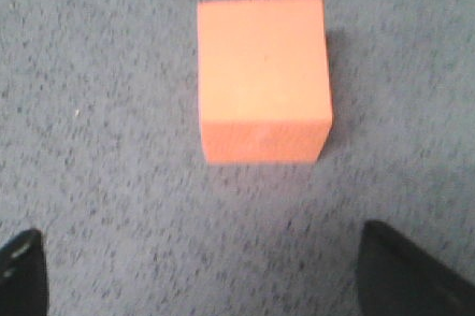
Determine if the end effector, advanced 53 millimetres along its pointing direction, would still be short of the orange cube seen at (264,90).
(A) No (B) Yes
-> (B)
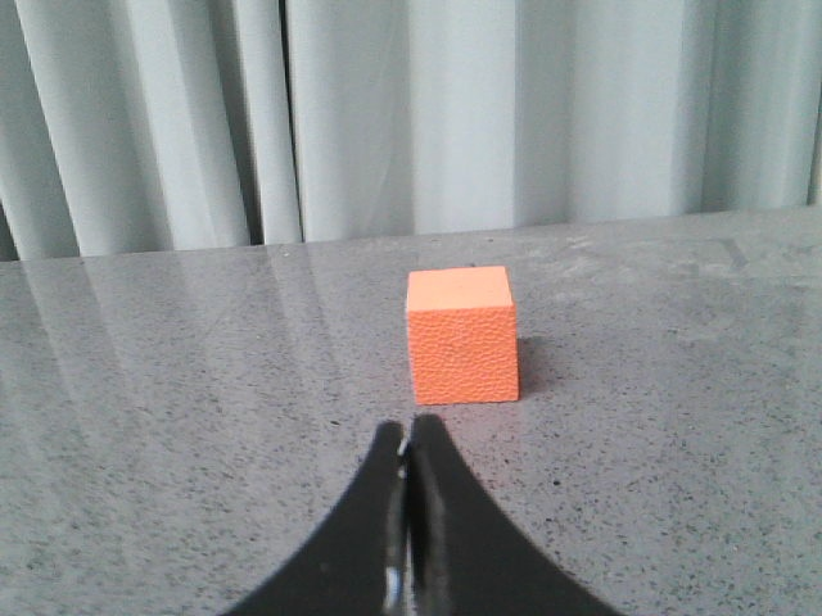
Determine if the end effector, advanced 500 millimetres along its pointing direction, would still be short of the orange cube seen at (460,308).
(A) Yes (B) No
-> (B)
